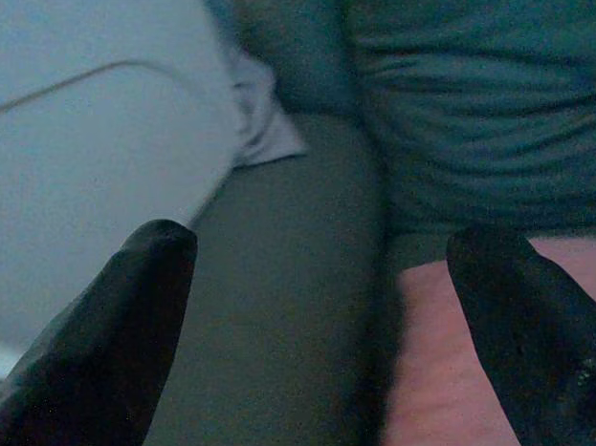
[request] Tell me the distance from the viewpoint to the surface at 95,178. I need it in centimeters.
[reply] 22.7 cm
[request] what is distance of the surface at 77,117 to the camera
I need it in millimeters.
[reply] 218 mm
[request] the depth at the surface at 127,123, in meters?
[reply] 0.257 m
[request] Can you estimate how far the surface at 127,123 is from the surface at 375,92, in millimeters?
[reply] 327 mm
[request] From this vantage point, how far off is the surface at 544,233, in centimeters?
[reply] 42.5 cm
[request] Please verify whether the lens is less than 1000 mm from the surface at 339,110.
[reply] yep
